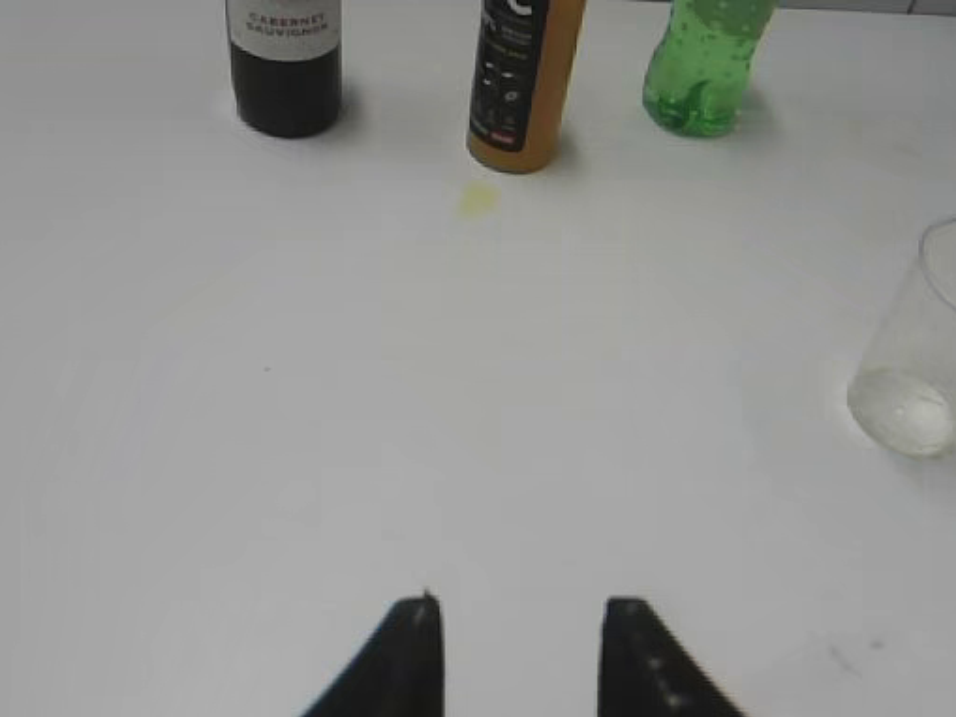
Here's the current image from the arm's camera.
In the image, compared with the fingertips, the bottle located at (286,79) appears higher.
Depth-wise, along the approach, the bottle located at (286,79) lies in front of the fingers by 423 millimetres.
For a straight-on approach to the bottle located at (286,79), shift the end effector 123 millimetres to the left and 71 millimetres up.
